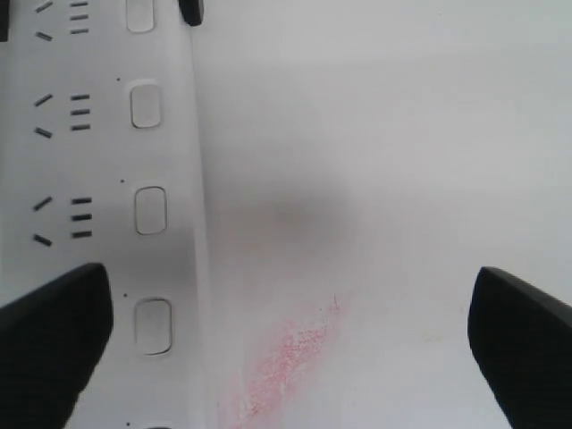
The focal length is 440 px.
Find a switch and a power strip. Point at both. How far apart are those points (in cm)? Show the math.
Switch: pixel (149, 198), depth ≈ 16.6 cm
Power strip: pixel (102, 182), depth ≈ 16.8 cm
Gap in the image plane ≈ 2.0 cm
Depth gap = 16.8 - 16.6 = 0.2 cm
Distance = √(gap in the image plane² + depth gap²) = √(2.0² + 0.2²) = 2.0 cm
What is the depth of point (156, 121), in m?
0.17
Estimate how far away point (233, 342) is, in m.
0.18
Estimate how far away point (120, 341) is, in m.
0.15
